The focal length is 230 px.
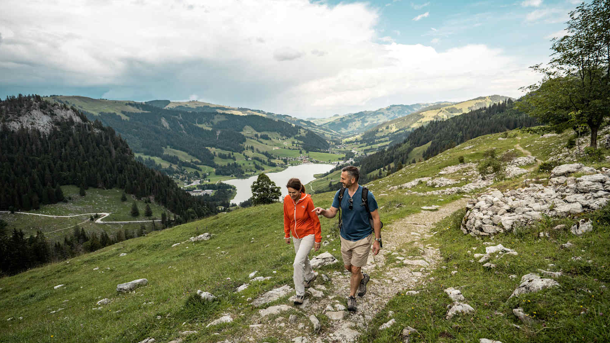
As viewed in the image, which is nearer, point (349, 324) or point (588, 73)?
point (349, 324)

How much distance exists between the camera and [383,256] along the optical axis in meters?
11.5

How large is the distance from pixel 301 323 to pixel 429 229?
1240 centimetres

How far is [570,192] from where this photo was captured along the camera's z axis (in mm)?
9984

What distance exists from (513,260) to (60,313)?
70.1 feet

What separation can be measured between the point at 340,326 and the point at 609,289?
568cm

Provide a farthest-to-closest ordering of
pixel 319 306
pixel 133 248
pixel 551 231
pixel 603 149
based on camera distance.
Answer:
pixel 133 248
pixel 603 149
pixel 551 231
pixel 319 306

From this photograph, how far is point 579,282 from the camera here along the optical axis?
5012 millimetres

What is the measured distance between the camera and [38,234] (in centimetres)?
6189

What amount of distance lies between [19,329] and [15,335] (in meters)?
1.92

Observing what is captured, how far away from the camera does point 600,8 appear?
18109 mm

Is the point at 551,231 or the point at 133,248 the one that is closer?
the point at 551,231

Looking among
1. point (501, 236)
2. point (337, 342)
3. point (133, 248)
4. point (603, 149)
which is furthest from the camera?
point (133, 248)

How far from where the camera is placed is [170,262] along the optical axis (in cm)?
2048

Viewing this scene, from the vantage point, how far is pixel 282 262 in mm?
11709

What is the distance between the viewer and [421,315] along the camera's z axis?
5.88 m

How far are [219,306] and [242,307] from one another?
836 mm

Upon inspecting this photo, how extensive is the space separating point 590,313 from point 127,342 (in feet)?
36.0

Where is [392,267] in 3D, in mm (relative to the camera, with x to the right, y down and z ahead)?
(3872, 4230, 10141)

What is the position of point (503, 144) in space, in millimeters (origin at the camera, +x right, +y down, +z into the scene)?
(45754, -6314, 53061)

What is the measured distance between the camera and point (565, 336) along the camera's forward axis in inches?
149

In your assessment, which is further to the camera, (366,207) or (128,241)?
(128,241)

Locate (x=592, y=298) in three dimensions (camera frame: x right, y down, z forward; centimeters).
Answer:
(557, 247, 446)
